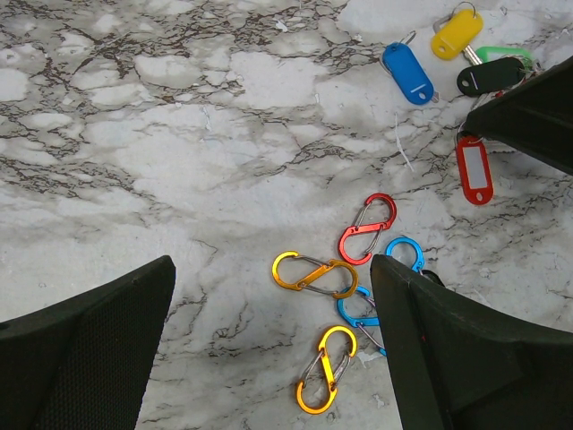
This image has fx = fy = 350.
- Cutting a strip off one side of this photo to lose the yellow key at [457, 35] but keep the orange clip at [333, 378], which side should I cut, left or right?
- Right
- Judged from the camera's view, is the sentence 'the yellow key at [457, 35] is not on the gripper's left' false or true?
- True
- Suppose the orange clip at [333, 378] and the black tag at [492, 76] swapped positions. From the camera's view, which side of the black tag at [492, 76] would the orange clip at [333, 378] sit on, left or right?
- Right
- Suppose the image is mirrored across its horizontal midline. Is the black tag at [492, 76] then left or right of centre?
- Right
